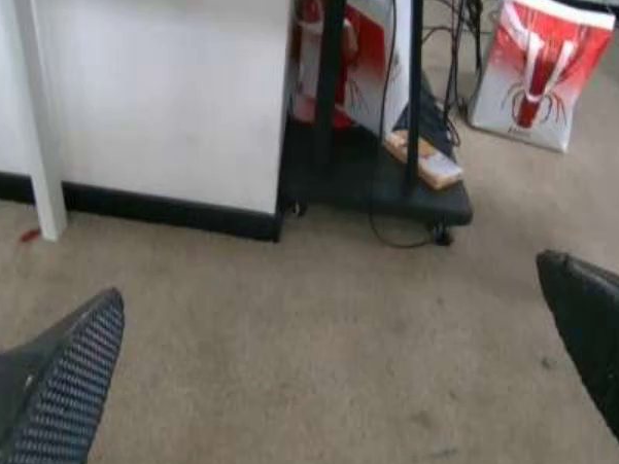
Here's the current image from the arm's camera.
Query: What's the length of the vector from point <308, 368> to point <522, 311> (millimetres)?
Result: Close to 464 millimetres.
Query: How far from the camera would you say point <509, 406> is (millimetres)?
Result: 836 millimetres or so.
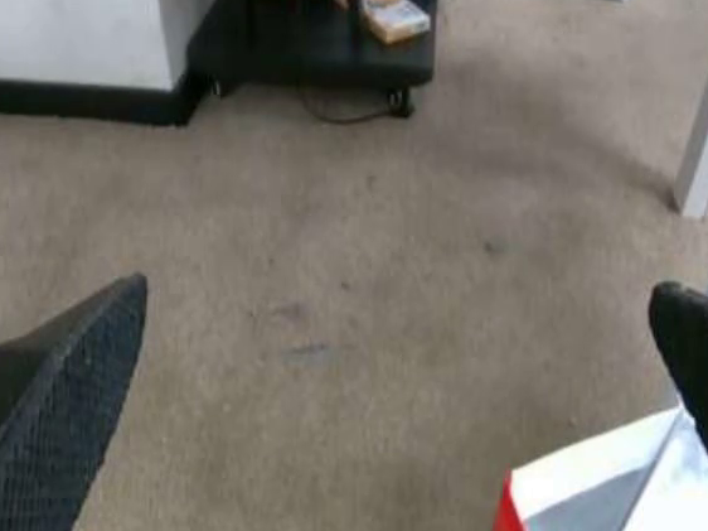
Query: What's the length of the vector from point <282, 351> to point <198, 221> (millimetres)?
Result: Close to 241 millimetres.
Query: How far from the camera would you say point <513, 365> is (millimetres)?
Result: 708 millimetres or so.
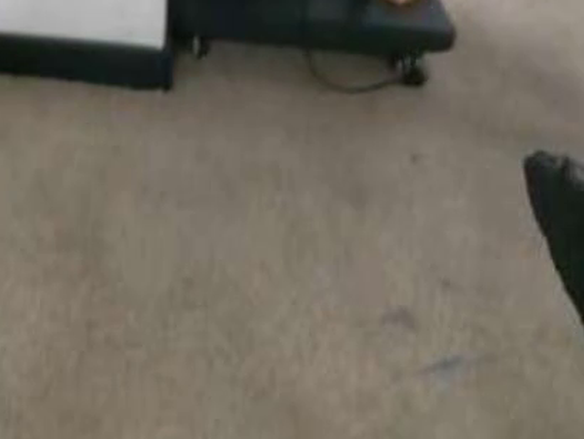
Query: What's the length of the vector from point <509, 200> to point <539, 302> (millimetres)?
Result: Close to 145 millimetres.
Query: How far from the camera would you say point <399, 361> is (millimetres)?
Result: 705 millimetres or so.
